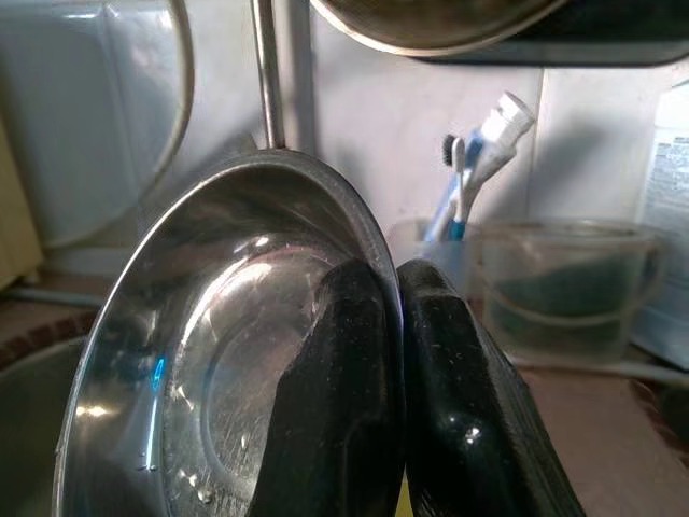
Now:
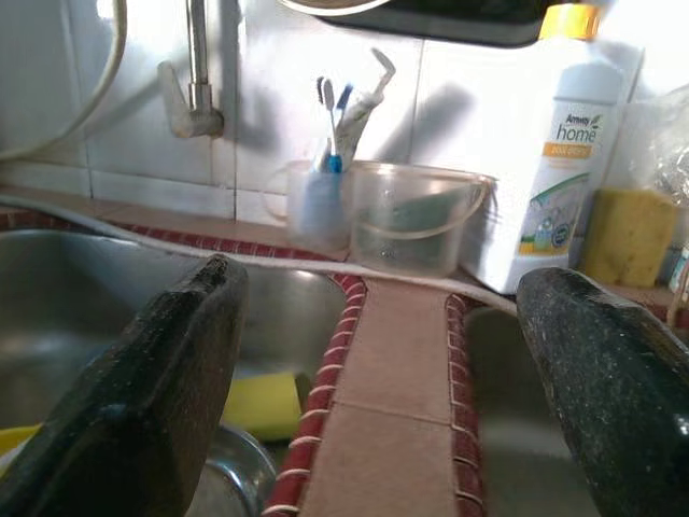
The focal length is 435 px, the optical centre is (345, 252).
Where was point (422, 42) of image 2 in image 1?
[541, 71]
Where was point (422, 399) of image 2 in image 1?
out of view
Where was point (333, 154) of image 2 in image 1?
[456, 220]
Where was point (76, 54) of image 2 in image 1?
[130, 127]
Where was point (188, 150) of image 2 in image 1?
hidden
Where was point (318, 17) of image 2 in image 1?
[415, 58]
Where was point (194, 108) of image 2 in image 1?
hidden
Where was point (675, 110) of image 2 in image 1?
out of view
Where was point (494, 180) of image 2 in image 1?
[670, 234]
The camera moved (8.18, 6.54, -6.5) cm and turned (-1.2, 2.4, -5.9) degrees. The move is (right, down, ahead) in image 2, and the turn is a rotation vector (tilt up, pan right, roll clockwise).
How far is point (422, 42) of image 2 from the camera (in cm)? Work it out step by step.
In image 1: (541, 71)
Lens distortion: small
Without the rotation = (541, 71) rotated by (1.2, -2.4, 5.9) degrees = (539, 84)
Shift in x = 539 - 422 = 117 px
Pixels from centre = 539 - 345 = 194 px
Depth = (focal length * move right - pixels from centre * move ahead) / shift = (435 * 8.18 - 194 * (-6.5)) / 117 = (3558.3 - (-1261)) / 117 = 4819.3 / 117 = 41.2 cm
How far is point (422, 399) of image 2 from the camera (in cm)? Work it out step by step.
In image 1: out of view, so can't triangulate
Estimated depth ~ 23.8 cm
